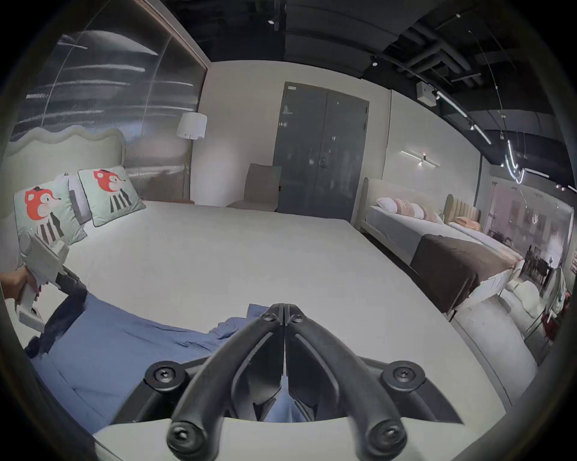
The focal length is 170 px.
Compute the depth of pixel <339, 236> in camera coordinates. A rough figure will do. 87 centimeters
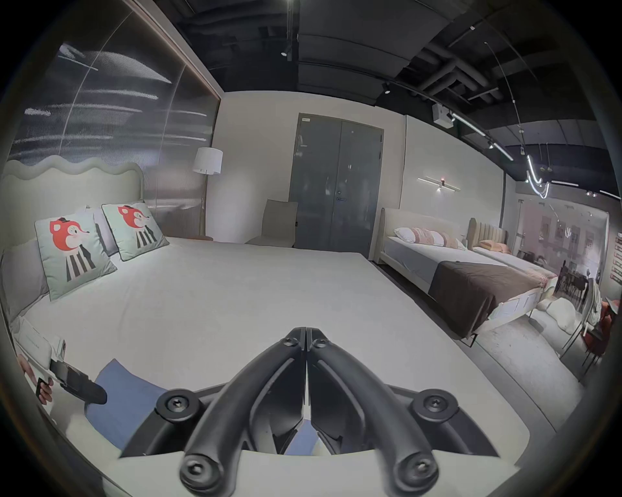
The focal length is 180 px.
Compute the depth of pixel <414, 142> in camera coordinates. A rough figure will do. 263 centimeters
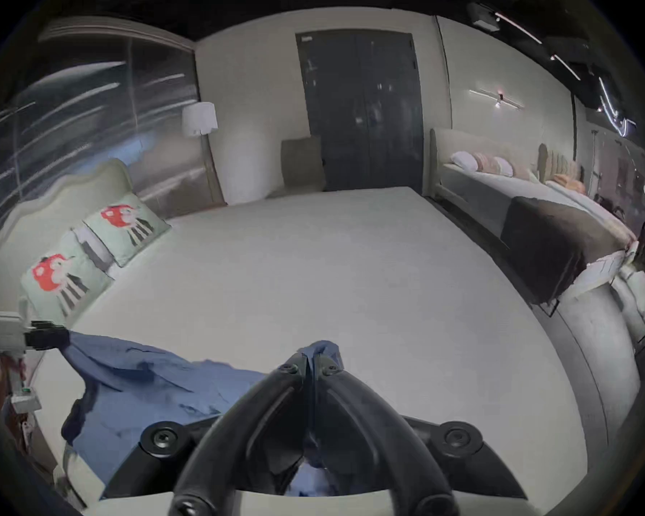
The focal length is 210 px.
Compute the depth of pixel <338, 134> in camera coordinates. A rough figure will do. 224 centimeters
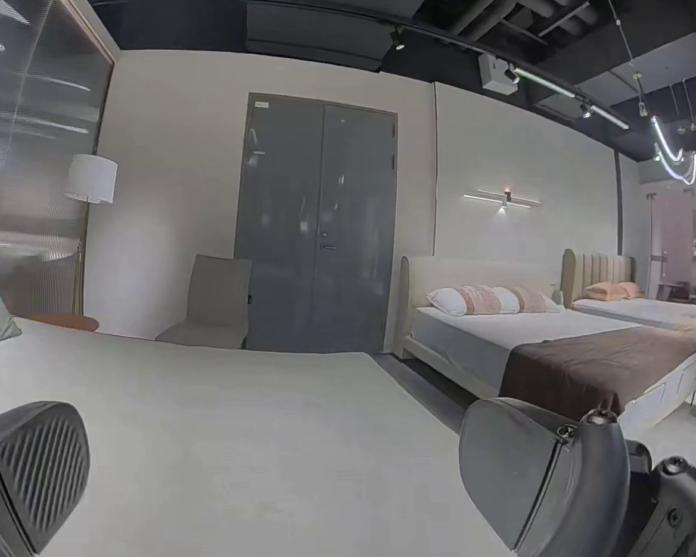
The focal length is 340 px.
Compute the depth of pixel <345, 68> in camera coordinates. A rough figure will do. 289 centimeters
